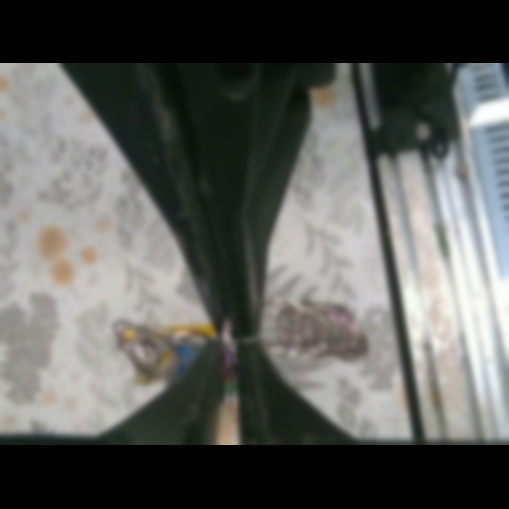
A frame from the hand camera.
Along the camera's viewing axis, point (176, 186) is 4.7 inches out.
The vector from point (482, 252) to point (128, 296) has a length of 14.2 inches.
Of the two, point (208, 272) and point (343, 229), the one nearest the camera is point (208, 272).
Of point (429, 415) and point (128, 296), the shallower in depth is point (429, 415).
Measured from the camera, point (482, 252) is 18.0 inches away.
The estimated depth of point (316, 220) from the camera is 19.7 inches.
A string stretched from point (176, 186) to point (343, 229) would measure 15.3 inches.
